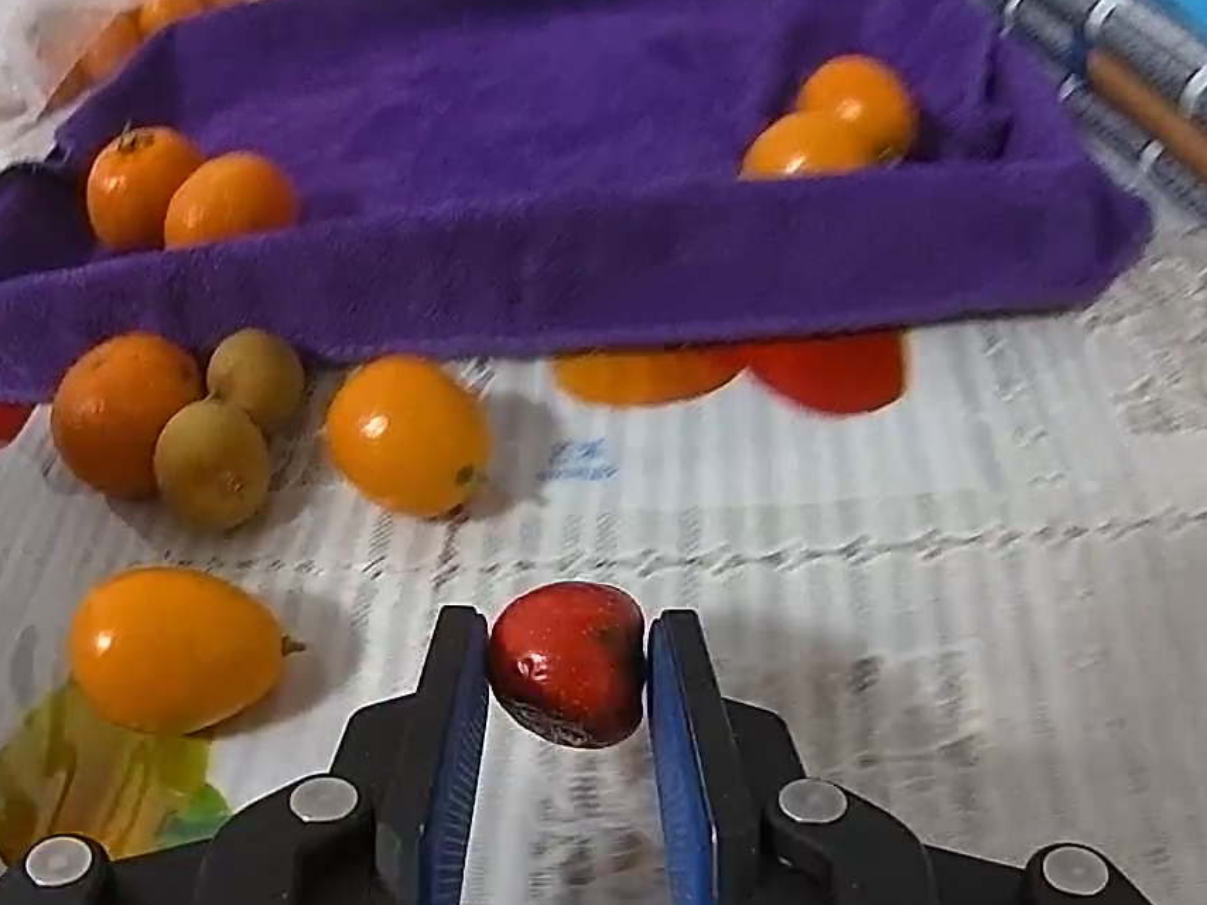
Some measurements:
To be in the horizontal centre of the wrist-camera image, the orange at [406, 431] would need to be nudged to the right.
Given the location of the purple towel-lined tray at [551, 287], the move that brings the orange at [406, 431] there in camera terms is 2.8 centimeters right, 3.2 centimeters up and 2.8 centimeters forward.
